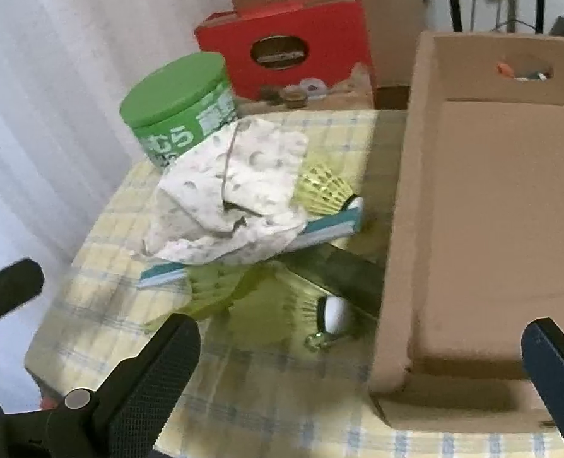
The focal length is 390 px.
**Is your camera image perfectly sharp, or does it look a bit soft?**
It looks a bit soft, with fine details such as the printed lettering smeared.

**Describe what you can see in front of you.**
I see a table with a yellow and blue checked cover, holding a pile of yellow shuttlecocks, a crumpled white patterned cloth and a blue-edged strip, with a green-lidded container, a red box and a large brown box-like tray around it, and black gripper parts at the edges of the view.

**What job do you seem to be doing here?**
I seem to be about to pick up items from a cluttered pile, perhaps to sort them or put them in a box, but I'm not holding anything yet.

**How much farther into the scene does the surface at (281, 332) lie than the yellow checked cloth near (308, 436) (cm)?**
approximately 5.7cm

